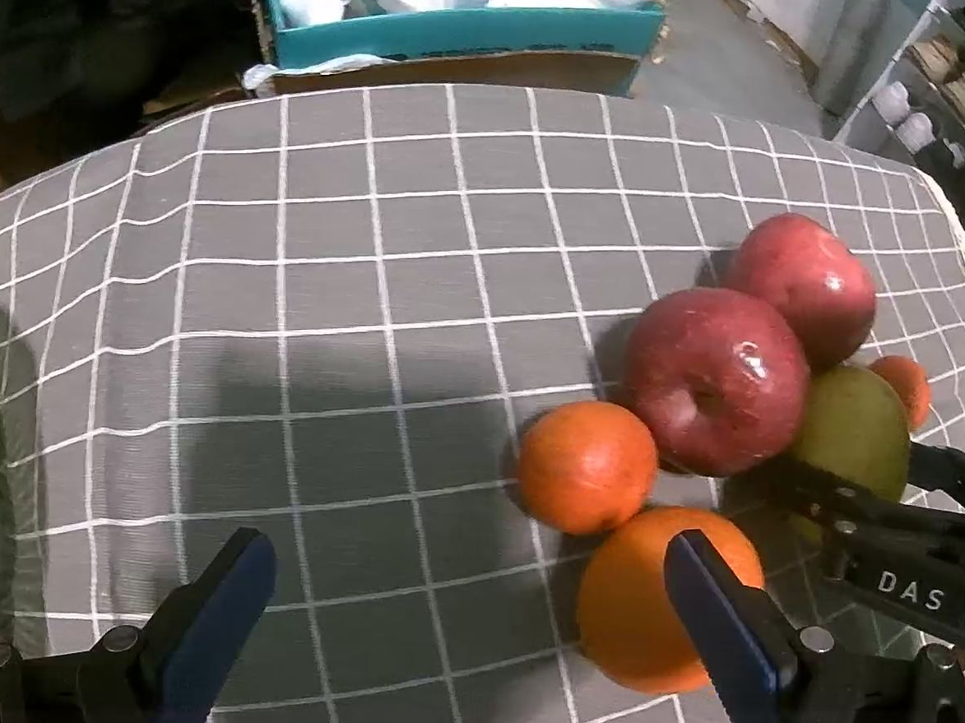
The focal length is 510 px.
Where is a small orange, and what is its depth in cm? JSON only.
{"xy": [586, 468], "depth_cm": 14.5}
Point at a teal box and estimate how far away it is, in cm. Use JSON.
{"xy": [427, 34], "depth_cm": 31.8}
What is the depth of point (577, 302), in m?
0.212
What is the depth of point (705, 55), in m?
0.972
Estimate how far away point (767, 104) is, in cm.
93.3
